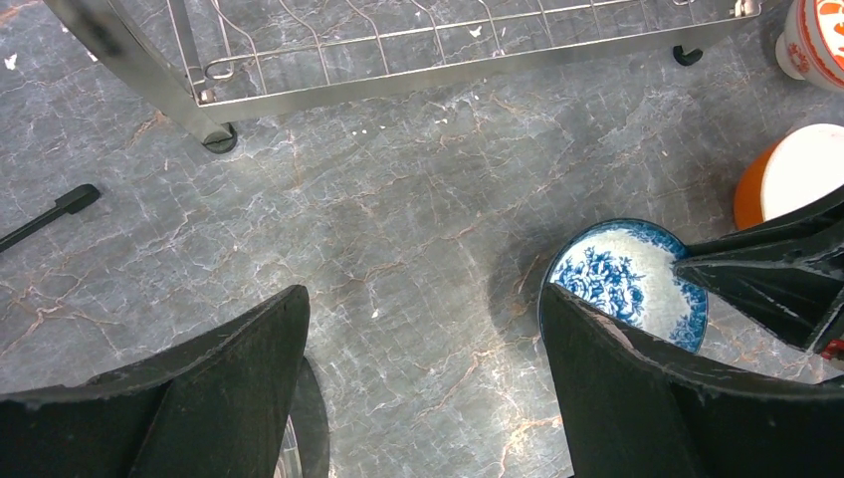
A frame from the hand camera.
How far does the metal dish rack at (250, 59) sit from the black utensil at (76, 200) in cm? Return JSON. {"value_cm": 14.5}
